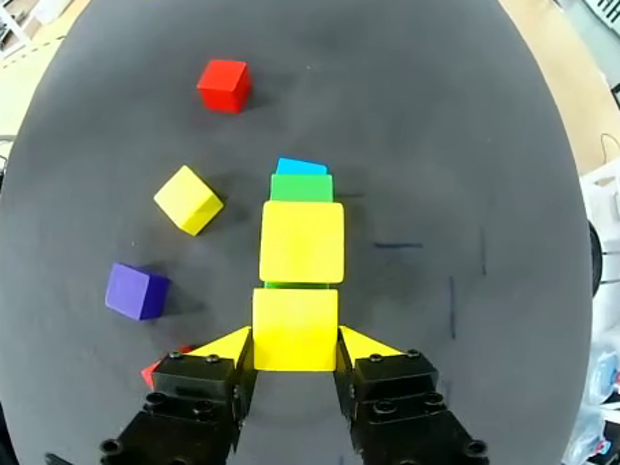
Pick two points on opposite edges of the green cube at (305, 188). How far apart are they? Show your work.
Physical size ≈ 3.0 cm
Opposite edges: (271, 188), (332, 188)
Size in the image = 332 - 271 = 61 px
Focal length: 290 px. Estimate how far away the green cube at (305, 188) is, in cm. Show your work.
Depth = focal length · physical size / size in the image = 290 · 3.0 / 61 = 14.3 cm
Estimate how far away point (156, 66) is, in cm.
22.4
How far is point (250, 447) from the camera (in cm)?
16.0
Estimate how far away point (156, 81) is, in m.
0.220
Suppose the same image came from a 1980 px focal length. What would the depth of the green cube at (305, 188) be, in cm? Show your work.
Depth = focal length · physical size / size in the image = 1980 · 3.0 / 61 = 97.4 cm
